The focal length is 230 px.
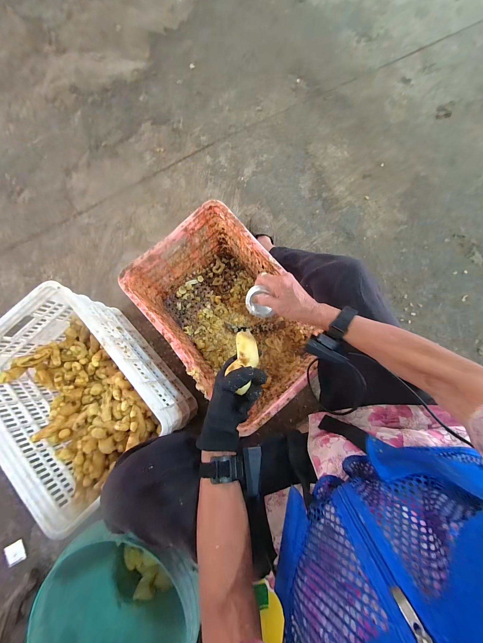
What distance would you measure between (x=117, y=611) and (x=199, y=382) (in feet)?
1.935

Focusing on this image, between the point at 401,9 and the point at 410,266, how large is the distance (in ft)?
4.187

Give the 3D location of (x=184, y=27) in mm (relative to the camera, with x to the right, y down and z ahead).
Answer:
(-263, -1366, 1079)

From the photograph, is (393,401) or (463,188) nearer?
(393,401)

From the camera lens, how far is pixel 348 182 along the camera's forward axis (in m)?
0.924

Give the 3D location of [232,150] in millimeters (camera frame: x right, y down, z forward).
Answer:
(-36, -710, 966)

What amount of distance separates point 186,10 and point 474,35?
1321 millimetres

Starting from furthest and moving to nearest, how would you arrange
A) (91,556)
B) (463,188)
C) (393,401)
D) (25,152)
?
(25,152), (463,188), (91,556), (393,401)

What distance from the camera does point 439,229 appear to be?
86.0cm

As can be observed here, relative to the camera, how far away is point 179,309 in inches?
33.65

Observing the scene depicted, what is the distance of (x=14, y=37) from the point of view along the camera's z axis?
1149mm

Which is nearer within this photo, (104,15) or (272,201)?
(272,201)

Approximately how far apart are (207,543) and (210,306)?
0.641m

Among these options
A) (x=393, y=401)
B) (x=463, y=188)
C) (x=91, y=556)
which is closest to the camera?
(x=393, y=401)

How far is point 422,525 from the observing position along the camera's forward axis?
0.723 feet

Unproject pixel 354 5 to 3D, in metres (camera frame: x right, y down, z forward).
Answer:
(0.528, -1.477, 1.085)

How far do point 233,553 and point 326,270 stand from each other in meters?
0.488

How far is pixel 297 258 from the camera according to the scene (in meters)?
0.603

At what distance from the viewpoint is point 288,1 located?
1.088 m

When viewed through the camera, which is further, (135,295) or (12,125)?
(12,125)

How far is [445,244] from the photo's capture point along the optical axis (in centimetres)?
84.5

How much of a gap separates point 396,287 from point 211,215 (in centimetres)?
68.3

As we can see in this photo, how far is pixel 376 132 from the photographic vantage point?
94.2 centimetres
